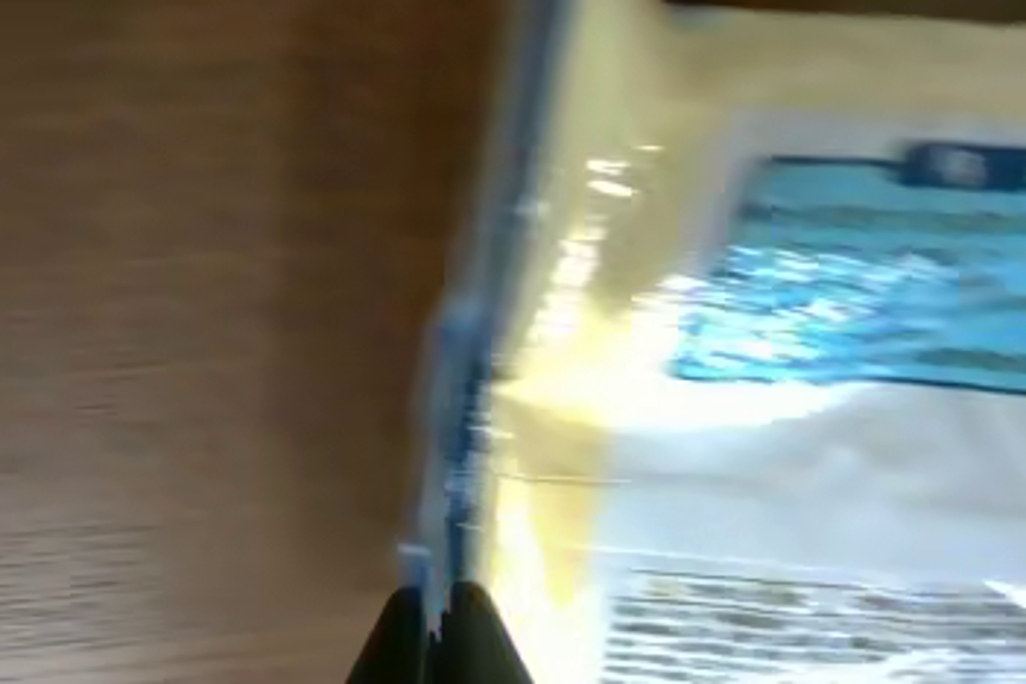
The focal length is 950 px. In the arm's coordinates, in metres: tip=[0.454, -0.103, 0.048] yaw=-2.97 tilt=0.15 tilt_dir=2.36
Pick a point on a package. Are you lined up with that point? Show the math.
Package: at (913, 445)
Where the gripper would land: (409, 334)
Error right in the picture ~ 0.065 m
Error up in the picture ~ -0.002 m
Picture right, in the arm's axes = (cos(yaw), sin(yaw)) = (cos(-2.97), sin(-2.97)) = (-0.985, -0.171)
Picture up, in the arm's axes = (-sin(yaw), cos(yaw)) = (0.171, -0.985)
Move = error right * picture right + error up * picture up = 0.065 * (-0.985, -0.171) + (-0.002) * (0.171, -0.985) = (-0.064, -0.009) m
New position = tip + move = (0.454, -0.103) + (-0.064, -0.009) = (0.390, -0.112) m
Distance to move = sqrt((-0.064)**2 + (-0.009)**2) = 0.065 m
Lined up (within 0.02 m)? 0.065 >= 0.02, so no
